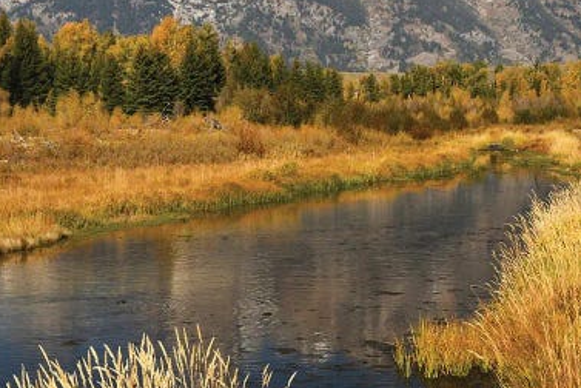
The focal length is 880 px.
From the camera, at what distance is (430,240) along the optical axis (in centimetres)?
3074

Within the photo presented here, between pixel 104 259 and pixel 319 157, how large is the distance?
31.7m

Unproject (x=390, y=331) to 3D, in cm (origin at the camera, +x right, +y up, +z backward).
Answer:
(210, -290, -1867)

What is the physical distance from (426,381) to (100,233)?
20555 mm

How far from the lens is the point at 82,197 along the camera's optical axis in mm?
37474

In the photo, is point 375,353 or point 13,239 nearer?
point 375,353

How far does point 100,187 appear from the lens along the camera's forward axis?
40.7m

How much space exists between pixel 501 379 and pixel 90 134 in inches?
2151

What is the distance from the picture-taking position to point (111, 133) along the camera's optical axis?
70160 millimetres

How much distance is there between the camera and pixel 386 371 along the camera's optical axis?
52.1ft

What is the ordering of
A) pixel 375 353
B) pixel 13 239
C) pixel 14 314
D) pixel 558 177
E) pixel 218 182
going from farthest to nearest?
pixel 558 177
pixel 218 182
pixel 13 239
pixel 14 314
pixel 375 353

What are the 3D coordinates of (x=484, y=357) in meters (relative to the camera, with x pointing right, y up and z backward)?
(3.36, -2.85, -15.43)

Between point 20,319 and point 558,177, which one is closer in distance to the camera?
point 20,319

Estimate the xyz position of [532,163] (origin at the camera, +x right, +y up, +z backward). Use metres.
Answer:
(17.75, 2.20, -65.47)

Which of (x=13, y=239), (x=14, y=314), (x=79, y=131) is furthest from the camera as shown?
(x=79, y=131)

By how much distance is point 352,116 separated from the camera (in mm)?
77286

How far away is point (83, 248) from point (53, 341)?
40.0ft

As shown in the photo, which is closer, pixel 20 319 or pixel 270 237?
pixel 20 319

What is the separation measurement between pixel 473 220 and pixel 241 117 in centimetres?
4517

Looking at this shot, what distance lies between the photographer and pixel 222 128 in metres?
72.1

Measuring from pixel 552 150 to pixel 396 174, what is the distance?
21.8 meters

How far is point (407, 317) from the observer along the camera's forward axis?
19760mm

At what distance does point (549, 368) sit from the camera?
40.7 ft
